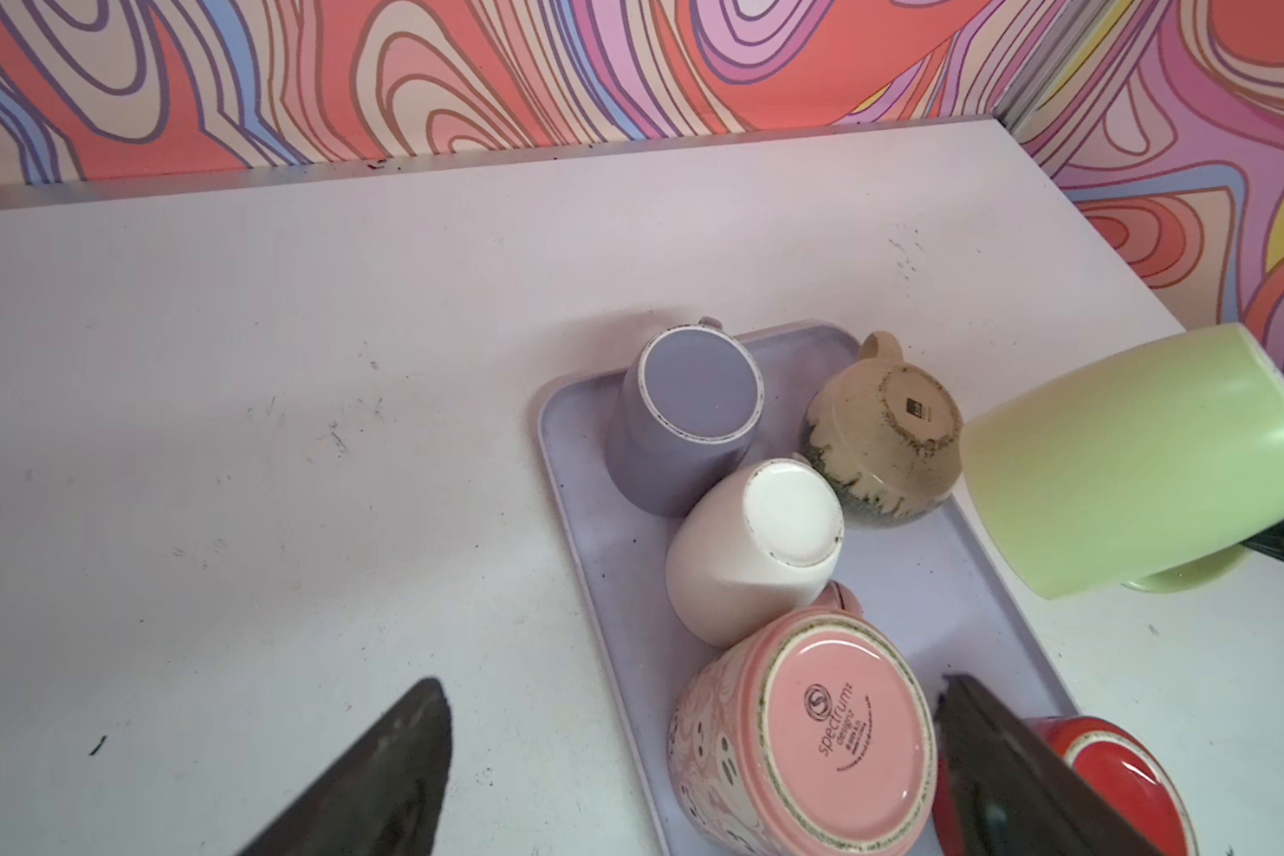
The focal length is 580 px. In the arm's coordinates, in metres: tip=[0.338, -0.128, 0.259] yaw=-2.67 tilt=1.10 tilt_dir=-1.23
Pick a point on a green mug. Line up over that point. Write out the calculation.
Green mug: at (1126, 470)
Going straight down, the gripper lands at: (561, 793)
Gap right in the image ≈ 0.180 m
Gap up in the image ≈ 0.088 m
Image right, in the arm's axes = (cos(yaw), sin(yaw)) = (cos(-2.67), sin(-2.67)) = (-0.891, -0.454)
Image up, in the arm's axes = (-sin(yaw), cos(yaw)) = (0.454, -0.891)
Move = gap right · image right + gap up · image up = 0.180 · (-0.891, -0.454) + 0.088 · (0.454, -0.891) = (-0.120, -0.160) m
Goal = tip + move = (0.338, -0.128) + (-0.120, -0.160) = (0.218, -0.288) m
Distance to move = √((-0.120)² + (-0.160)²) = 0.200 m
Already lined up (within 0.02 m)? 0.200 ≥ 0.02, so no
